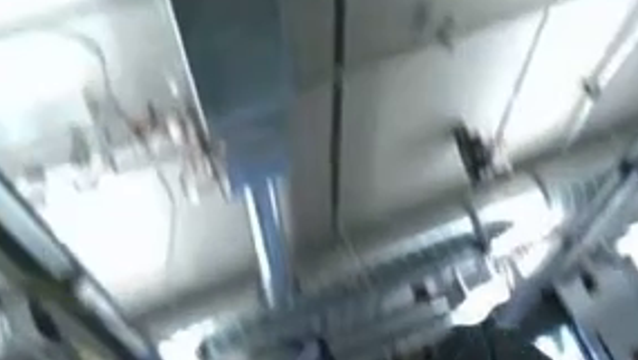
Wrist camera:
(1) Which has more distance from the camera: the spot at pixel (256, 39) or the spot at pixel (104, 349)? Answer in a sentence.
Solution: From the camera's viewpoint, the farther of the spot at pixel (104, 349) and the spot at pixel (256, 39) is the spot at pixel (104, 349).
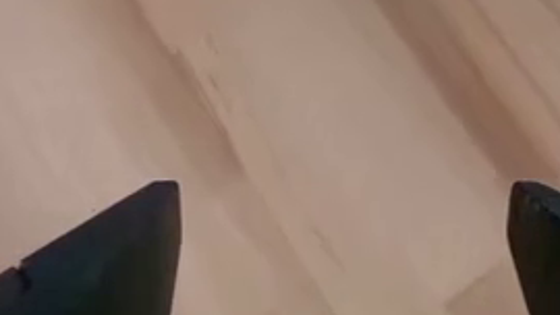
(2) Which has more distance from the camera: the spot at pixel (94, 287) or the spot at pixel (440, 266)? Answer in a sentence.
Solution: From the camera's viewpoint, the farther of the spot at pixel (440, 266) and the spot at pixel (94, 287) is the spot at pixel (440, 266).
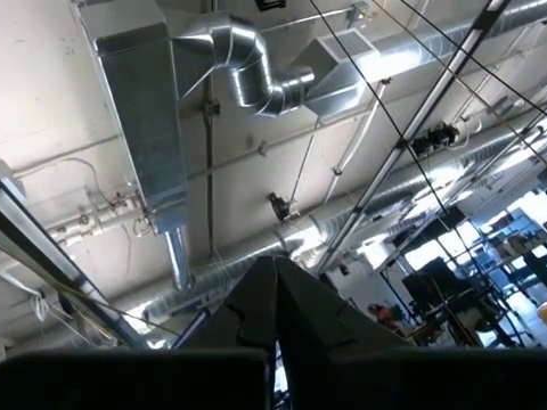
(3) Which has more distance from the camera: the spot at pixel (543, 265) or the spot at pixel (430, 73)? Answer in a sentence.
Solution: From the camera's viewpoint, the farther of the spot at pixel (430, 73) and the spot at pixel (543, 265) is the spot at pixel (543, 265).
